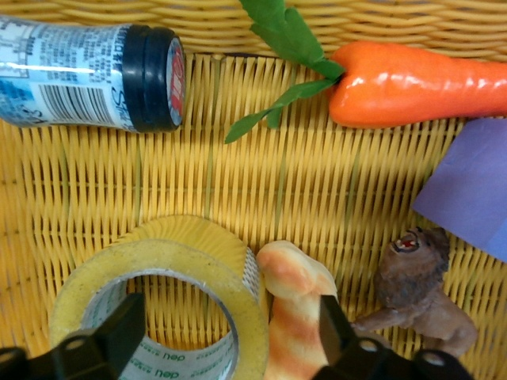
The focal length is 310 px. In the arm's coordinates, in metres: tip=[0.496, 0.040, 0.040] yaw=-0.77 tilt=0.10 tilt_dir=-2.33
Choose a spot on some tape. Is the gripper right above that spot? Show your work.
Tape: at (187, 248)
Where the gripper would land: (235, 302)
Gap right in the picture ≈ -0.021 m
Gap up in the picture ≈ 0.036 m
Picture right, in the arm's axes = (cos(yaw), sin(yaw)) = (cos(-0.77), sin(-0.77)) = (0.718, -0.696)
Picture up, in the arm's axes = (-sin(yaw), cos(yaw)) = (0.696, 0.718)
Move = gap right × picture right + gap up × picture up = -0.021 × (0.718, -0.696) + 0.036 × (0.696, 0.718) = (0.010, 0.040) m
Target = tip + move = (0.496, 0.040) + (0.010, 0.040) = (0.506, 0.080) m
Distance to move = √(0.010² + 0.040²) = 0.041 m
Lined up (within 0.02 m)? 0.041 ≥ 0.02, so no
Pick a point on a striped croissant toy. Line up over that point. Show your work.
Striped croissant toy: at (296, 279)
Where the gripper would land: (235, 302)
Gap right in the picture ≈ 0.035 m
Gap up in the picture ≈ 0.006 m
Picture right, in the arm's axes = (cos(yaw), sin(yaw)) = (cos(-0.77), sin(-0.77)) = (0.718, -0.696)
Picture up, in the arm's axes = (-sin(yaw), cos(yaw)) = (0.696, 0.718)
Move = gap right × picture right + gap up × picture up = 0.035 × (0.718, -0.696) + 0.006 × (0.696, 0.718) = (0.029, -0.020) m
Target = tip + move = (0.496, 0.040) + (0.029, -0.020) = (0.525, 0.020) m
Distance to move = √(0.029² + (-0.020)²) = 0.035 m
Lined up before the move (within 0.02 m)? 0.035 ≥ 0.02, so no
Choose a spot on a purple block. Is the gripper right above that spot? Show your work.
Purple block: at (462, 198)
Where the gripper would land: (235, 302)
Gap right in the picture ≈ 0.117 m
Gap up in the picture ≈ 0.056 m
Picture right, in the arm's axes = (cos(yaw), sin(yaw)) = (cos(-0.77), sin(-0.77)) = (0.718, -0.696)
Picture up, in the arm's axes = (-sin(yaw), cos(yaw)) = (0.696, 0.718)
Move = gap right × picture right + gap up × picture up = 0.117 × (0.718, -0.696) + 0.056 × (0.696, 0.718) = (0.123, -0.041) m
Target = tip + move = (0.496, 0.040) + (0.123, -0.041) = (0.619, -0.001) m
Distance to move = √(0.123² + (-0.041)²) = 0.130 m
Lined up (within 0.02 m)? 0.130 ≥ 0.02, so no
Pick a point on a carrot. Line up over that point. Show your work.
Carrot: at (393, 85)
Where the gripper would land: (235, 302)
Gap right in the picture ≈ 0.075 m
Gap up in the picture ≈ 0.111 m
Picture right, in the arm's axes = (cos(yaw), sin(yaw)) = (cos(-0.77), sin(-0.77)) = (0.718, -0.696)
Picture up, in the arm's axes = (-sin(yaw), cos(yaw)) = (0.696, 0.718)
Move = gap right × picture right + gap up × picture up = 0.075 × (0.718, -0.696) + 0.111 × (0.696, 0.718) = (0.131, 0.027) m
Target = tip + move = (0.496, 0.040) + (0.131, 0.027) = (0.627, 0.067) m
Distance to move = √(0.131² + 0.027²) = 0.134 m
Lined up before the move (within 0.02 m)? 0.134 ≥ 0.02, so no
